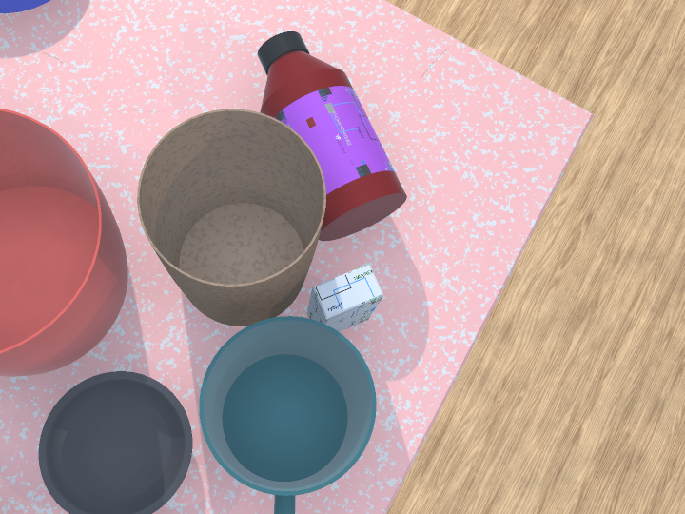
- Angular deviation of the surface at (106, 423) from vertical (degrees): 90°
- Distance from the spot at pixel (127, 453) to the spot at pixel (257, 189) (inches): 7 inches
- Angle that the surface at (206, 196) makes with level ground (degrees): 87°
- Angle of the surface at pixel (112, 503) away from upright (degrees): 55°
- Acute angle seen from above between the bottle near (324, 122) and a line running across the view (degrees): 65°
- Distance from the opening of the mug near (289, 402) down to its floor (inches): 4 inches
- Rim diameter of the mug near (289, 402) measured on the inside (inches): 3 inches
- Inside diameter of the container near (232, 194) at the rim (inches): 3 inches
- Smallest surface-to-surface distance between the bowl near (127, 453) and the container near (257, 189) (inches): 2 inches
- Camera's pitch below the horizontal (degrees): 74°
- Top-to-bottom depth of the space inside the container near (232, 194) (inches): 5 inches
